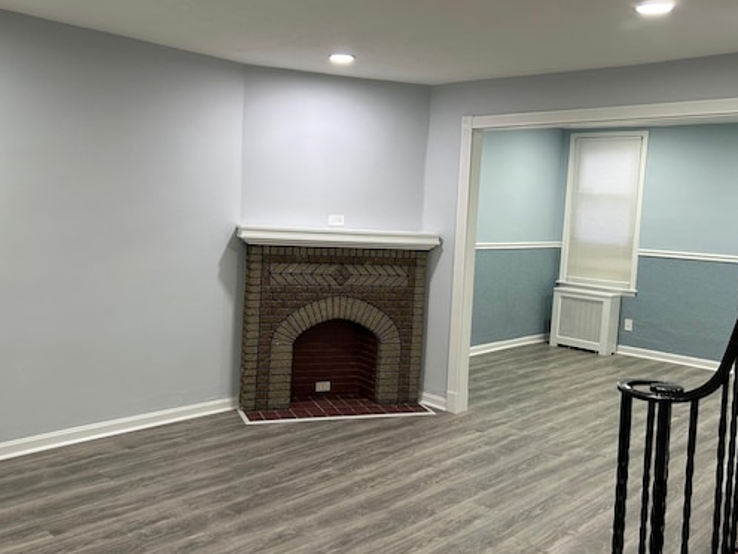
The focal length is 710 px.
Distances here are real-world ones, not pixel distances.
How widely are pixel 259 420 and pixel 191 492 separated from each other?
46.6 inches

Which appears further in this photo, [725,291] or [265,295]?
[725,291]

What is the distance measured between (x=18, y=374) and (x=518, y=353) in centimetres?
500

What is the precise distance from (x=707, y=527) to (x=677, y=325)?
4.06 m

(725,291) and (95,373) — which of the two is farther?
(725,291)

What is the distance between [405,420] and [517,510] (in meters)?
1.49

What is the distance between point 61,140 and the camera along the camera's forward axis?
154 inches

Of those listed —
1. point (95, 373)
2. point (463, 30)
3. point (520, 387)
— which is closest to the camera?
point (463, 30)

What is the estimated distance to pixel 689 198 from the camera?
282 inches

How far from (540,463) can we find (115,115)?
3.28m

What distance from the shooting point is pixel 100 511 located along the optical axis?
335cm

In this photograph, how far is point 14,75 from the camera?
369cm

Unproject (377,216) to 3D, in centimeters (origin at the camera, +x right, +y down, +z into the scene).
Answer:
(6, -45, 532)

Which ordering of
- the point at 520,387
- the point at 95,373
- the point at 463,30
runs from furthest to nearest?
the point at 520,387, the point at 95,373, the point at 463,30

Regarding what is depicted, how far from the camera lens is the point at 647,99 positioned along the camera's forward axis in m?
4.24

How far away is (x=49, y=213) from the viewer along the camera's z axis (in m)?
3.90

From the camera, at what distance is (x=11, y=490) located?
11.5ft

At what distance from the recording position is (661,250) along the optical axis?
735 cm

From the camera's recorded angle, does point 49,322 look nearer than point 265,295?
Yes

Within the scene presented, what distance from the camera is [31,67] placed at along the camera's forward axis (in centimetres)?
375

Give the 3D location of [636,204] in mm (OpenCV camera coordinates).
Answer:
(2787, -756, 7509)

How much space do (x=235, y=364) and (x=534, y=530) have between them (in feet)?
7.83

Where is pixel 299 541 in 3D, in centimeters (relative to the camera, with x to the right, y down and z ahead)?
(-31, 117, 318)
